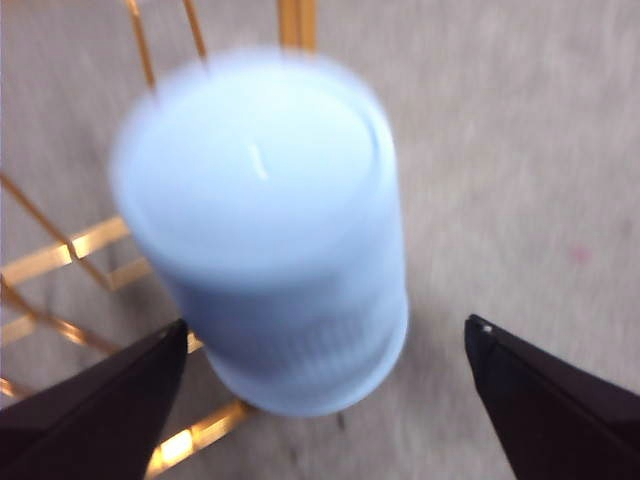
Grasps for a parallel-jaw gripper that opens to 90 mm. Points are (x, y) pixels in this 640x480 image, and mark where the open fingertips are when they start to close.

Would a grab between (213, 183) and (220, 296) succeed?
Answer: No

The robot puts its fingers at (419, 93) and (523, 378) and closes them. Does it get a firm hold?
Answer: No

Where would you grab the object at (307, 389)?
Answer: [[112, 276], [413, 219]]

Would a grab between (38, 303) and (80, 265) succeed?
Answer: No

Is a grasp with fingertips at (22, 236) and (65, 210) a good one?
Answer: Yes

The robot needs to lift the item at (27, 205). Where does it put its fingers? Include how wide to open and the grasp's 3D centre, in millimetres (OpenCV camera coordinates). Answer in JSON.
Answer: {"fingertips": [[21, 237], [64, 206]], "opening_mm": 26, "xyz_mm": [-154, -10, 248]}

